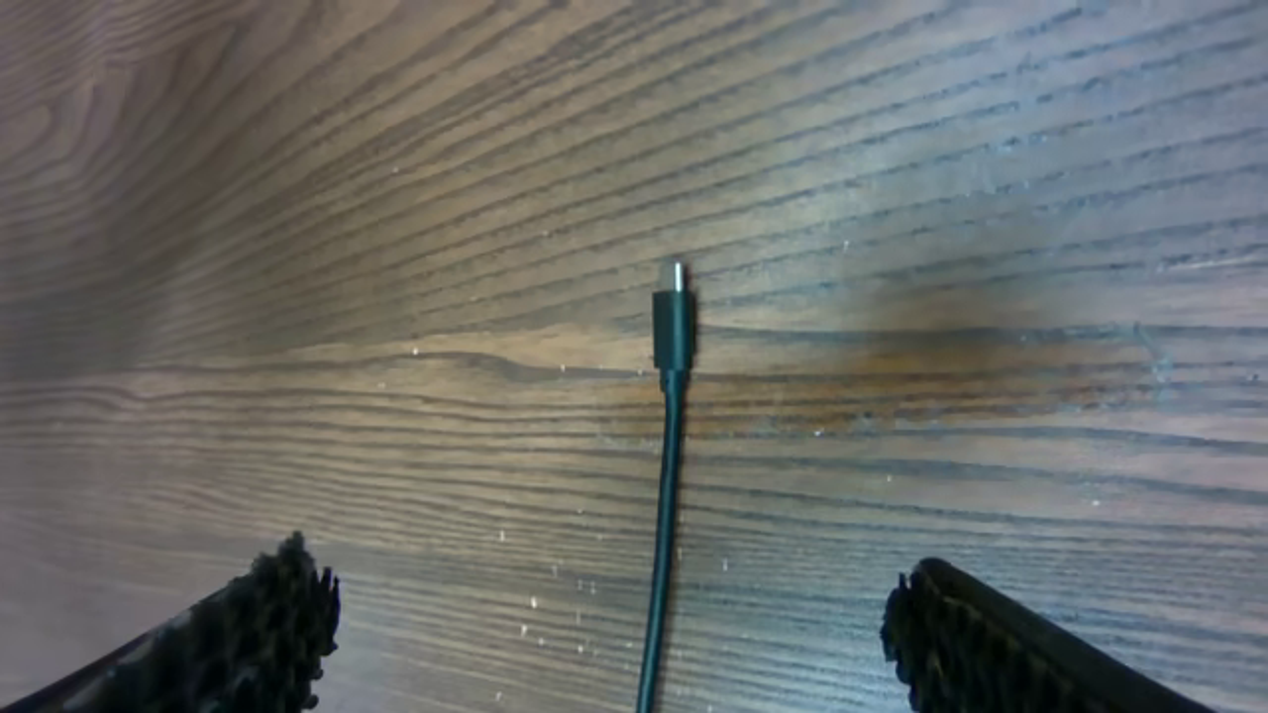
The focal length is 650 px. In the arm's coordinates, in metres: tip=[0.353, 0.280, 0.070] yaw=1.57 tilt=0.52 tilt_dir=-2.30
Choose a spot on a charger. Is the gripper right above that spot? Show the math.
Charger: at (674, 331)
Where the gripper would land: (745, 464)
Gap right in the picture ~ -0.018 m
Gap up in the picture ~ 0.034 m
Picture right, in the arm's axes = (cos(yaw), sin(yaw)) = (cos(1.57), sin(1.57)) = (0.001, 1.000)
Picture up, in the arm's axes = (-sin(yaw), cos(yaw)) = (-1.000, 0.001)
Move = gap right * picture right + gap up * picture up = -0.018 * (0.001, 1.000) + 0.034 * (-1.000, 0.001) = (-0.034, -0.018) m
Goal = tip + move = (0.353, 0.280) + (-0.034, -0.018) = (0.319, 0.262) m
Length of the move = sqrt((-0.034)**2 + (-0.018)**2) = 0.038 m
Lined up (within 0.02 m)? 0.038 >= 0.02, so no
